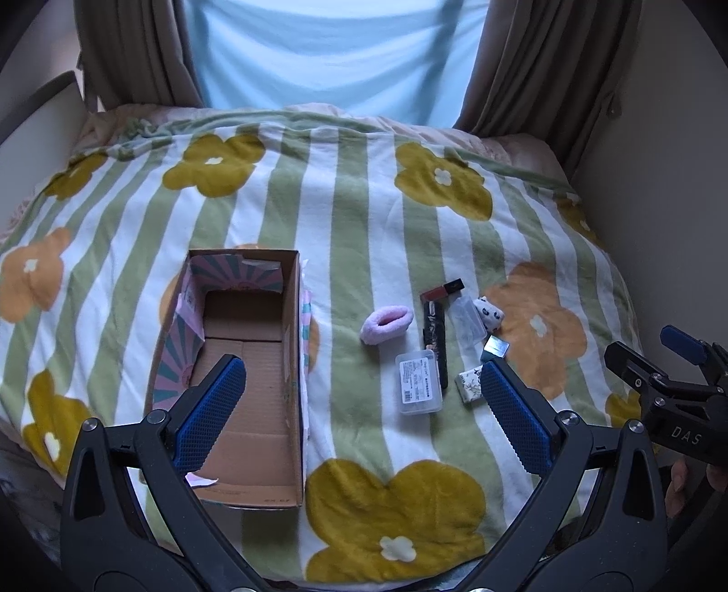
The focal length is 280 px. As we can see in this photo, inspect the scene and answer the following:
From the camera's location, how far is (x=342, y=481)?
274 mm

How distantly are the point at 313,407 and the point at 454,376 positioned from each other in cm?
22.2

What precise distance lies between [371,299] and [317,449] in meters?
0.25

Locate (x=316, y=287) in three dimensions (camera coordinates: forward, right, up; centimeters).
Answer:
(46.5, -8.0, -1.5)

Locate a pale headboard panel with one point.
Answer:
(36,118)

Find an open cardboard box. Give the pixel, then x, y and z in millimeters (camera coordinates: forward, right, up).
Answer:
(291, 364), at (288, -79, -93)

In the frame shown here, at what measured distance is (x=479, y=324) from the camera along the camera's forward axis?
16.74 inches

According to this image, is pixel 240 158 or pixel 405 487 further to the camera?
pixel 240 158

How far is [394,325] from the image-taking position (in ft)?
1.29

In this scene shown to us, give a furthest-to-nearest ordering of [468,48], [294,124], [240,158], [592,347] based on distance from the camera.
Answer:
[468,48], [294,124], [240,158], [592,347]

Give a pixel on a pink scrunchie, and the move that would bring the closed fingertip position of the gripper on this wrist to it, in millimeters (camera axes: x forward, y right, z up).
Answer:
(386, 323), offset (273, 32, -30)

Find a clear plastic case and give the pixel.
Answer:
(418, 383)

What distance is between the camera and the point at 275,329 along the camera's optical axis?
0.40m

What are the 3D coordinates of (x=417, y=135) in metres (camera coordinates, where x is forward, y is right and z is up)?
(0.742, 0.156, 0.420)

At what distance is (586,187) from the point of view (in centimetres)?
81.3

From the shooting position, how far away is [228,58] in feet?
2.37

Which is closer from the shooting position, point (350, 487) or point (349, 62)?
point (350, 487)

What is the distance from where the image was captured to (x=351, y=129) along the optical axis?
2.216 feet

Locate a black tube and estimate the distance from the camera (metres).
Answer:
(434, 334), 0.436 metres

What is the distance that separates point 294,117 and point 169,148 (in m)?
0.38

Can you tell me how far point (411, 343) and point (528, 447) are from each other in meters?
0.38

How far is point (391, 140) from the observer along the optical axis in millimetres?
689
